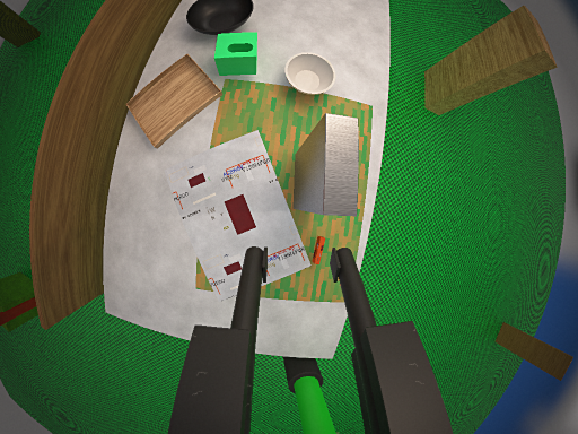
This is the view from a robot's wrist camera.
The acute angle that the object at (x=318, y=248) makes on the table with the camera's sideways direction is 78 deg.
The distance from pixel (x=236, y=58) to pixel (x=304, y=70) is 6.1 in.
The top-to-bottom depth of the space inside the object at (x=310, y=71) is 1.4 in.
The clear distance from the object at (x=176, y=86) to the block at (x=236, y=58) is 0.9 in.
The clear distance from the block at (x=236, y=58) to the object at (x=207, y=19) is 1.1 in.
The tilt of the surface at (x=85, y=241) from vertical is 0 deg.
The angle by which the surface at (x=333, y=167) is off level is 0 deg.
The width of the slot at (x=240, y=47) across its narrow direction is 0.9 in.
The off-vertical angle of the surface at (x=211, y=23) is 86 deg.
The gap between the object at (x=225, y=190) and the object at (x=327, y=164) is 0.3 in.
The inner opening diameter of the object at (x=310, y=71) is 3.8 in.
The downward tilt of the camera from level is 82 deg.
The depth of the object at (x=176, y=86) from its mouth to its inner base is 0.6 in.
